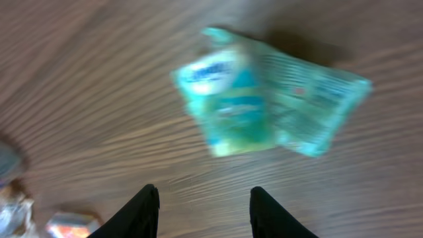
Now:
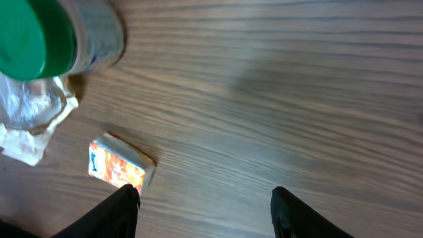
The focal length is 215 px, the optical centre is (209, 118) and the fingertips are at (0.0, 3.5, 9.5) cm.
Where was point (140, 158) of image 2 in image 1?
[83, 218]
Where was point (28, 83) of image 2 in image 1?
out of view
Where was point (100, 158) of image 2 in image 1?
[56, 233]
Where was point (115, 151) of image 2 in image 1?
[64, 222]
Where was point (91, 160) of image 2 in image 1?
[55, 237]
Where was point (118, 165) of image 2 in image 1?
[67, 233]
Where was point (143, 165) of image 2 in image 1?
[85, 223]
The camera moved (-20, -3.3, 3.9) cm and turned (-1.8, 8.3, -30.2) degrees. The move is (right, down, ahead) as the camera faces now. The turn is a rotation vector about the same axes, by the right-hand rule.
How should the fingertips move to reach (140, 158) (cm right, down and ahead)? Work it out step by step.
In image 1: (83, 218)
Lens distortion: small
Corrected for the turn = (83, 218) rotated by (1.8, -8.3, 30.2) degrees = (3, 128)
Shift in x = 3 − 140 = -137 px
Pixels from centre = 3 − 209 = -206 px
Depth = (focal length × move right − pixels from centre × move ahead) ÷ shift = (215 × (-20) − (-206) × 3.9) ÷ (-137) = (-4300 − (-803.4)) ÷ (-137) = -3496.6 ÷ (-137) = 25.5 cm
Right of the camera = (x − centre x) × depth ÷ focal length = (140 − 209) × 25.5 ÷ 215 = -8.2 cm
Down from the camera = (y − centre y) × depth ÷ focal length = (158 − 118) × 25.5 ÷ 215 = 4.7 cm
Offset = (right, down, depth) − fingertips = (-8.2, 4.7, 25.5) − (0.0, 3.5, 9.5) = (-8.2, 1.2, 16.0) cm
Would the fingertips close on that exact spot? no
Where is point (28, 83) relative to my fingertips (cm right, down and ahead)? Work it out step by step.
In image 1: out of view, so can't triangulate
Depth by eye ≈ 22.7 cm
Right of the camera ≈ -19.3 cm
Down from the camera ≈ -3.7 cm
Offset = (right, down, depth) − fingertips = (-19.3, -3.7, 22.7) − (0.0, 3.5, 9.5) = (-19.3, -7.2, 13.2) cm
Would the fingertips close on that exact spot? no
